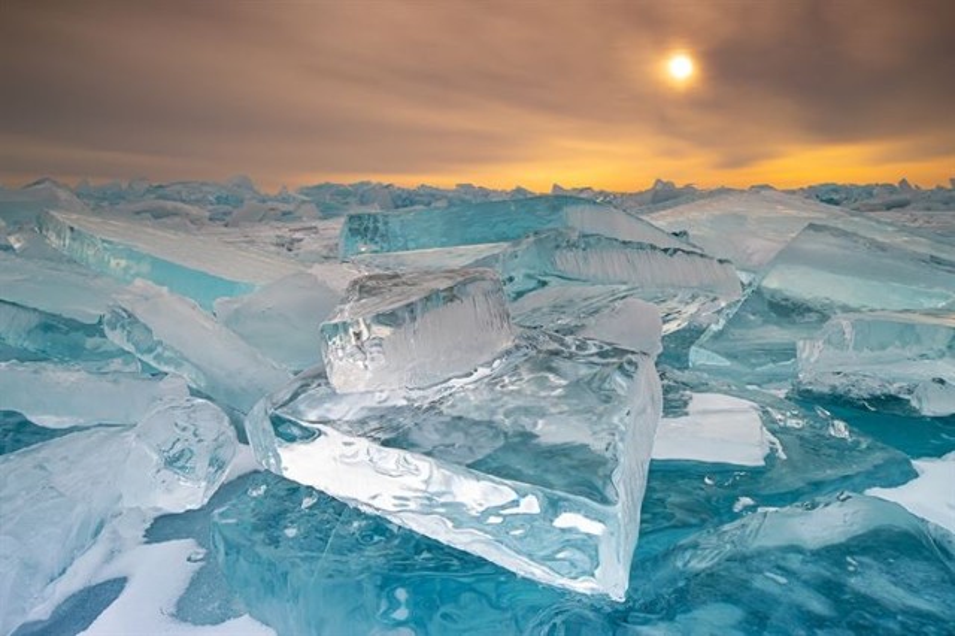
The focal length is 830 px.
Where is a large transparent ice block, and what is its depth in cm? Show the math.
Pixel: (491, 456)
Edge pixels: (249, 435), (646, 471)
Span in pixels = √((646 − 249)² + (471 − 435)²) = 399 px
Real span ≈ 105.0 cm
Distance = focal length × real span / span in pixels = 830 × 105.0 / 399 = 218.4 cm
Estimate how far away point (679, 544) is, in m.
2.204
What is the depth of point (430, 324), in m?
2.508
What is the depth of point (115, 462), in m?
2.663
